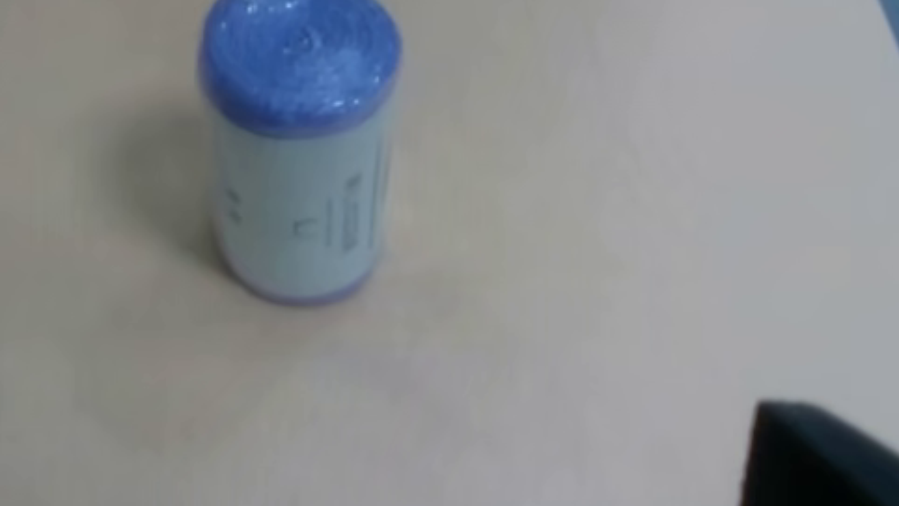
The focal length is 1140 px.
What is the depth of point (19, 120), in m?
0.457
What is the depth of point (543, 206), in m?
0.452
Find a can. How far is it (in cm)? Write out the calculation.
Position in the image: (301, 53)
Edge pixels: (213, 137), (388, 137)
Apparent span = 388 - 213 = 175 px
Real span ≈ 5.4 cm
Depth = focal length × real span / apparent span = 1140 × 5.4 / 175 = 35.2 cm
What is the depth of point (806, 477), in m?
0.111
